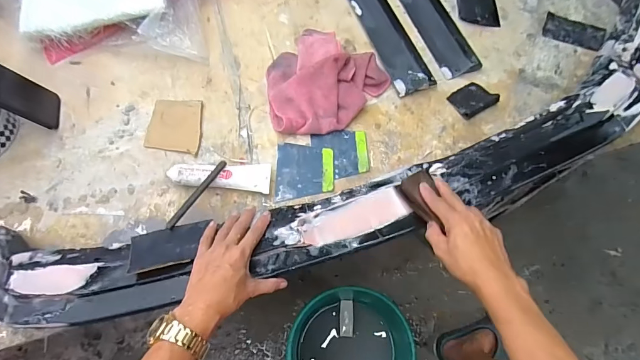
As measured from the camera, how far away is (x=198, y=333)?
38.8 centimetres

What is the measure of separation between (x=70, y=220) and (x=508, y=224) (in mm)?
1172

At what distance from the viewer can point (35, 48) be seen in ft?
2.372

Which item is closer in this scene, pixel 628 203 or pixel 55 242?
pixel 55 242

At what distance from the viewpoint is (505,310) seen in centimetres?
35.9

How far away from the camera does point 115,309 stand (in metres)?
0.478

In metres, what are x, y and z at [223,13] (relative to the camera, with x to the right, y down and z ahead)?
(-0.207, -0.360, 0.781)

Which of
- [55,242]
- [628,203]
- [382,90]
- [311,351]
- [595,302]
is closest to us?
[55,242]

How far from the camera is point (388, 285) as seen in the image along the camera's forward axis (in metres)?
1.080

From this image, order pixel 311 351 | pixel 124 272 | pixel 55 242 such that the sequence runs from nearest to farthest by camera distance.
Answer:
pixel 124 272
pixel 55 242
pixel 311 351

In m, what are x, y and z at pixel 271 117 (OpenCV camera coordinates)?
(-0.090, -0.115, 0.662)

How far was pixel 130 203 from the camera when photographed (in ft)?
1.953

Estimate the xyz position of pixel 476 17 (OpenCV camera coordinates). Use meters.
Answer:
(0.322, -0.333, 0.728)

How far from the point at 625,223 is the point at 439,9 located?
100.6cm

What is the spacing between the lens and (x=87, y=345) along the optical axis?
0.983 m

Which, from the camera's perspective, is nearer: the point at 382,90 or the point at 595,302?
the point at 382,90

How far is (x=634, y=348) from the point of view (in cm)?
99.2

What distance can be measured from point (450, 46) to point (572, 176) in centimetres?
91.8

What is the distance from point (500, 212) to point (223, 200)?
857 mm

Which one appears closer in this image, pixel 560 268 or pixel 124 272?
pixel 124 272

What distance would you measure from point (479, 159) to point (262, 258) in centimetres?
36.2

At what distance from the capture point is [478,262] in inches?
15.68

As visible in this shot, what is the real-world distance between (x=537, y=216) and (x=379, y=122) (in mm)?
806
